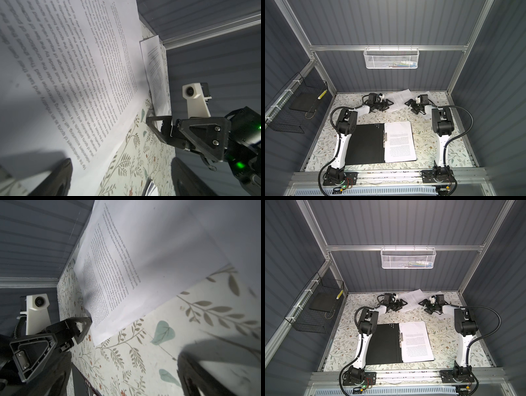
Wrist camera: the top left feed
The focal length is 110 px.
Measured point to point, the loose printed sheet located at (46, 67) and the point at (106, 93) are 7.5 centimeters apart.
Measured from the camera, the loose printed sheet located at (46, 67) is 8.3 centimeters away.
The vector from the point at (195, 63) to the point at (38, 107) has a length of 66.5 centimeters.
The depth at the point at (162, 174) is 37.3 centimeters.
The distance from the camera to the point at (189, 79) is 61.5 centimeters.
Between the point at (38, 107) and the point at (195, 63), the lens is nearest to the point at (38, 107).
From the lens, the point at (119, 157) is about 16.4 centimeters away.
The point at (106, 93) is at a depth of 14.8 centimeters.
